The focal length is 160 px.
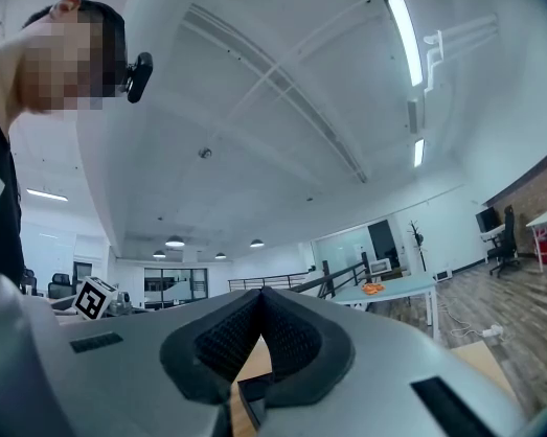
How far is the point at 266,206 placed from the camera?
5618mm

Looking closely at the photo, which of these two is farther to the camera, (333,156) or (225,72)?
(333,156)

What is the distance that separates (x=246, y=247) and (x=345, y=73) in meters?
7.576

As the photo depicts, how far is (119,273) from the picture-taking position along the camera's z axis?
4.971 metres

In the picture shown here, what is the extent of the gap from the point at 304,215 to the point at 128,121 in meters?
5.820

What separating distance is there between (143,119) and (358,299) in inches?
154.91

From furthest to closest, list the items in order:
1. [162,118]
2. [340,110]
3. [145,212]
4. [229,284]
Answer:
[229,284] > [145,212] > [340,110] > [162,118]

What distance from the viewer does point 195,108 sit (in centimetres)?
190.4

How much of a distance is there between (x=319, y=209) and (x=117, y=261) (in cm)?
884.5

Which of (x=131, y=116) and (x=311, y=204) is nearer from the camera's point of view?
(x=131, y=116)

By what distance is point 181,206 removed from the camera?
4541 mm

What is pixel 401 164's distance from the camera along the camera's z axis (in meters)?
4.098

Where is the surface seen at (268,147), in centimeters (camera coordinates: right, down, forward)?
(-9.5, -144.2, 304.7)

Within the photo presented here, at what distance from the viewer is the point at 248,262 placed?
24.482 ft

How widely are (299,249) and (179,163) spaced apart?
5226 mm

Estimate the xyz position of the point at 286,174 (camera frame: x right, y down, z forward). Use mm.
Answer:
(333, -1152, 4005)

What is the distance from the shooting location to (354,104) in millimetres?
2176

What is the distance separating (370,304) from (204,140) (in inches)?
196.24

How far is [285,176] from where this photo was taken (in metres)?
4.106

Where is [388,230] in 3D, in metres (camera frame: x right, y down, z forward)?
(4.656, 0.524, 5.707)

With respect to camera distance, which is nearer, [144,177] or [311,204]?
[144,177]

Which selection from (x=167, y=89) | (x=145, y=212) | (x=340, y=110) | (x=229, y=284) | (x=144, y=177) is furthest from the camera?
(x=229, y=284)

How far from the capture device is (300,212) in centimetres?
617.7
